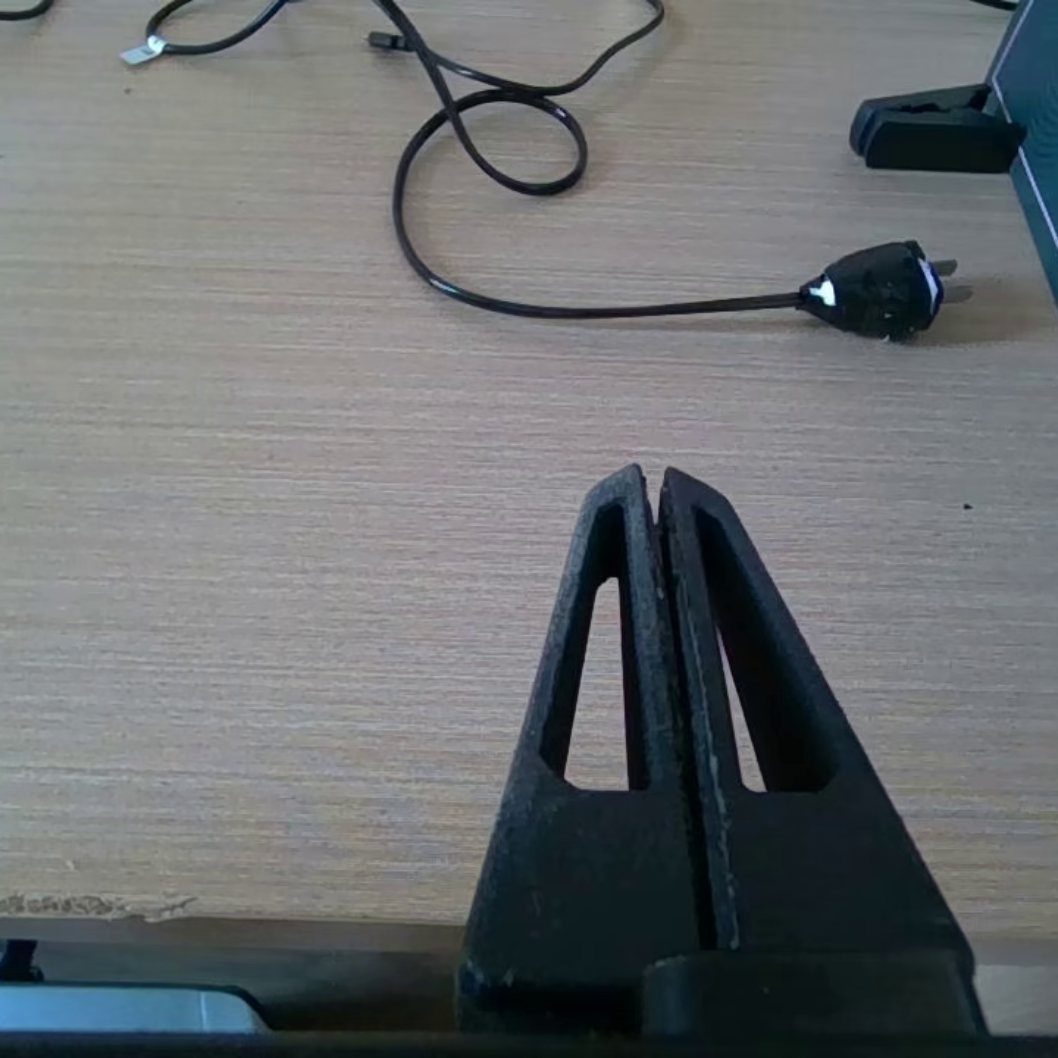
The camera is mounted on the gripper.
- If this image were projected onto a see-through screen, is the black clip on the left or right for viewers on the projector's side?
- Right
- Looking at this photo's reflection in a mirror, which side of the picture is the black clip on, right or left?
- Left
